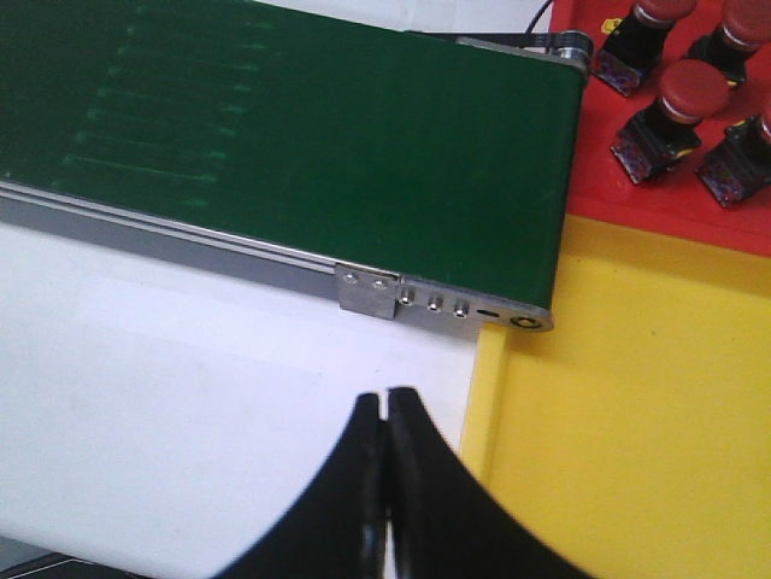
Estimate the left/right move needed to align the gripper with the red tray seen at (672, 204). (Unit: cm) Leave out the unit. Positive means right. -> +19
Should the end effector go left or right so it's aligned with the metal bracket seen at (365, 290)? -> left
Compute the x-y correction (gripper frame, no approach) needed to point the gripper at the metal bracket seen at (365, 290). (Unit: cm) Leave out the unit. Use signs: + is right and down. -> -1, +5
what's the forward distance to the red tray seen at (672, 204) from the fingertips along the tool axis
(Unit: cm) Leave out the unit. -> 29
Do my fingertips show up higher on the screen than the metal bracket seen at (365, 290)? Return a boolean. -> false
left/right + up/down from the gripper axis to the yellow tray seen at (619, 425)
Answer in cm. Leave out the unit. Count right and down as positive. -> +13, +13
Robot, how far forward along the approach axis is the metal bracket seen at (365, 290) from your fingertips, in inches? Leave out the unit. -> 8
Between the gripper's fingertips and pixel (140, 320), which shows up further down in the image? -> the gripper's fingertips
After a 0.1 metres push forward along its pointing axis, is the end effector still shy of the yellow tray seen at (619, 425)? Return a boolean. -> true
